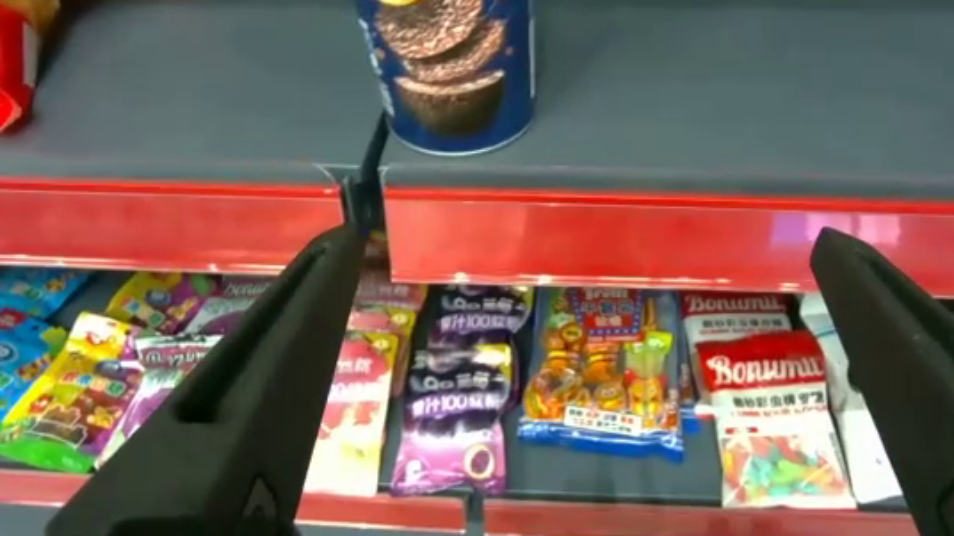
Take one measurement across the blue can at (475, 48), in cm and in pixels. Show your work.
Real span ≈ 6.1 cm
Edge pixels: (371, 48), (533, 48)
Span in pixels = 533 − 371 = 162 px
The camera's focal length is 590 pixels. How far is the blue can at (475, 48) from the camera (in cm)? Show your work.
Distance = focal length × real span / span in pixels = 590 × 6.1 / 162 = 22.2 cm
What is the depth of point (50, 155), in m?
0.250
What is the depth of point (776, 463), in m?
0.553
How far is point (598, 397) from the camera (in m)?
0.577
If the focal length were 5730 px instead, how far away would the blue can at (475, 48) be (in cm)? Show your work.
Distance = focal length × real span / span in pixels = 5730 × 6.1 / 162 = 215.8 cm
